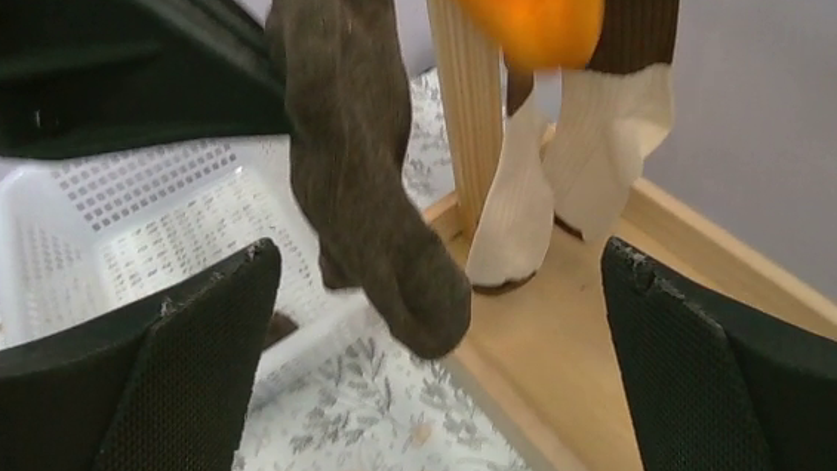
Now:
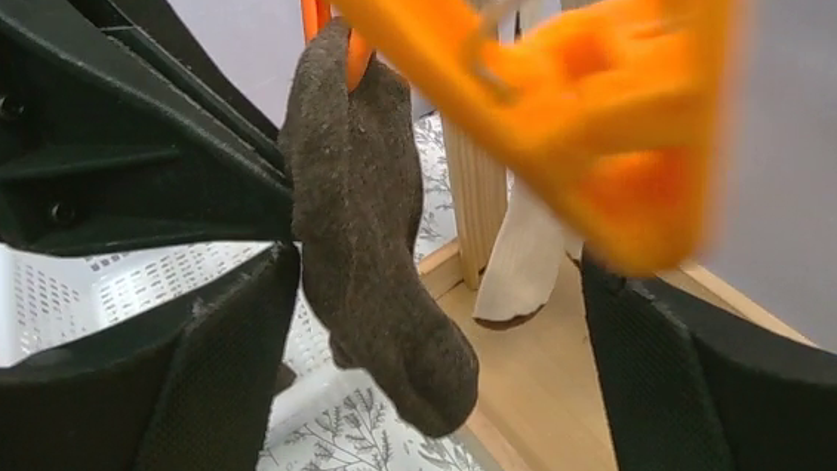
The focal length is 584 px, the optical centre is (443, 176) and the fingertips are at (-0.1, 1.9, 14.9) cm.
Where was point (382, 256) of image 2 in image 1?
[371, 160]
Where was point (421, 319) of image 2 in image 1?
[412, 233]
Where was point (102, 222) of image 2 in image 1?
[88, 129]
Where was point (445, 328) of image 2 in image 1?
[436, 243]
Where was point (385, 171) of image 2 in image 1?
[373, 74]
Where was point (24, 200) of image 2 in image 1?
[6, 109]
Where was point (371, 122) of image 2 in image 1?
[357, 23]
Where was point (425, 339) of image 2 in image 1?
[417, 255]
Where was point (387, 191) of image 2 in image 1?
[375, 96]
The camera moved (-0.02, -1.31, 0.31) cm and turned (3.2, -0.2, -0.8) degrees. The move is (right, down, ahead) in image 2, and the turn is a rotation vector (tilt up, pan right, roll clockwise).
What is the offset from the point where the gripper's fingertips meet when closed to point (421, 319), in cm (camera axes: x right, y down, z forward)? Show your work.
Same point in image 1: (412, 233)
Lens distortion: small
Corrected for the turn = (412, 233) rotated by (-3.2, 0.2, 0.8) degrees = (413, 266)
Disparity in y = 266 - 319 = -53 px
Pixels from centre = 266 - 176 = 90 px
Depth = (focal length × move down - pixels from centre × move ahead) / disparity = (584 × (-1.31) - 90 × 0.31) / (-53) = (-765.04 - 27.9) / (-53) = -792.94 / (-53) = 15.0 cm
Right of the camera = (x - centre x) × depth / focal length = (421 - 443) × 15.0 / 584 = -0.6 cm
Down from the camera = (y - centre y) × depth / focal length = (319 - 176) × 15.0 / 584 = 3.7 cm
From the fingertips = (right, down, depth) - fingertips = (-0.6, 3.7, 15.0) - (-0.1, 1.9, 14.9) = (-0.5, 1.8, 0.1) cm
Between the fingers? maybe
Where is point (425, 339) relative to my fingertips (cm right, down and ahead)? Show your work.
Same point in image 1: (417, 255)
Lens distortion: small
Corrected for the turn = (417, 255) rotated by (-3.2, 0.2, 0.8) degrees = (417, 288)
Disparity in y = 288 - 339 = -51 px
Pixels from centre = 288 - 176 = 112 px
Depth = (focal length × move down - pixels from centre × move ahead) / disparity = (584 × (-1.31) - 112 × 0.31) / (-51) = (-765.04 - 34.72) / (-51) = -799.76 / (-51) = 15.7 cm
Right of the camera = (x - centre x) × depth / focal length = (425 - 443) × 15.7 / 584 = -0.5 cm
Down from the camera = (y - centre y) × depth / focal length = (339 - 176) × 15.7 / 584 = 4.4 cm
From the fingertips = (right, down, depth) - fingertips = (-0.5, 4.4, 15.7) - (-0.1, 1.9, 14.9) = (-0.4, 2.5, 0.8) cm
Between the fingers? no
